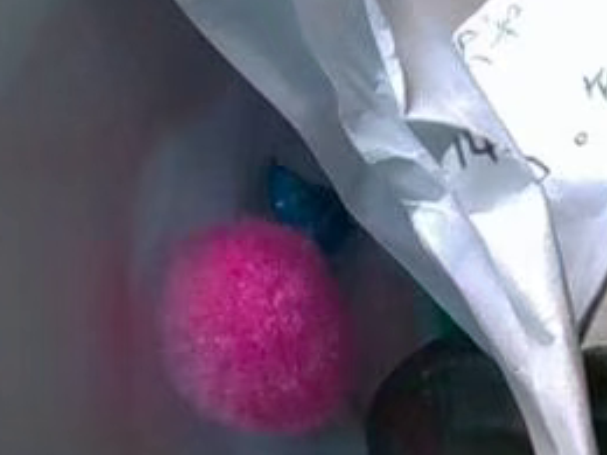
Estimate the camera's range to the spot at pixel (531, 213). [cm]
Around 8.0 cm.
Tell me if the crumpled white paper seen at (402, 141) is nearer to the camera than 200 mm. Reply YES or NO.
YES.
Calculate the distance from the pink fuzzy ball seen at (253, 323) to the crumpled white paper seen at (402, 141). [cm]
Around 2.6 cm.
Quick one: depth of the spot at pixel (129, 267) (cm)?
Around 10.4 cm.
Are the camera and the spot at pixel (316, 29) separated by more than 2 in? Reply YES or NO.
YES.
